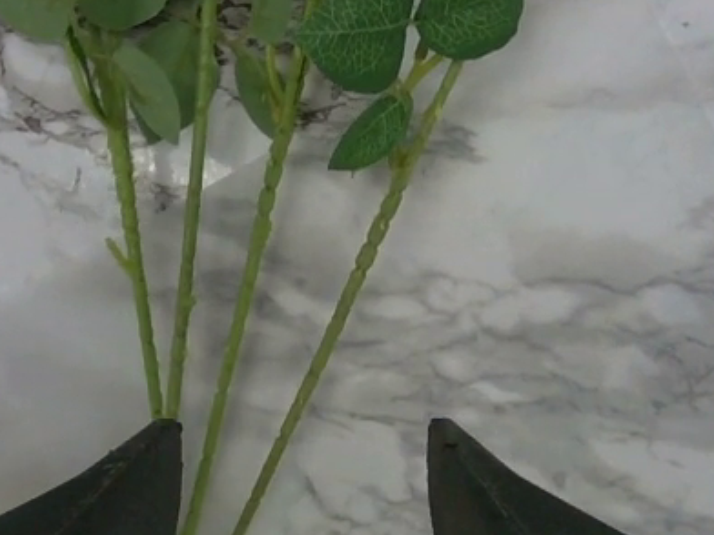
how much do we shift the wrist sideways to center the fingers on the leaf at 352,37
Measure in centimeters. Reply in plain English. Measured left/right from the fingertips, the leaf at 352,37 sits 1.3 cm to the right.
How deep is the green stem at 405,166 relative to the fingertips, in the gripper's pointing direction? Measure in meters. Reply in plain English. The along-axis distance from the fingertips to the green stem at 405,166 works out to 0.113 m.
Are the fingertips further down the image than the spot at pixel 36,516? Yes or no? No.
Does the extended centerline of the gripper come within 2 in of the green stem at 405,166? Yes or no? Yes.
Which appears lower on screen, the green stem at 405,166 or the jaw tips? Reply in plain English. In the picture, the jaw tips appear lower than the green stem at 405,166.
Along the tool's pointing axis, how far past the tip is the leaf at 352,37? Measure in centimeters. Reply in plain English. Counting only the direction the gripper points, the leaf at 352,37 is ahead of the jaw tips by 10.3 cm.
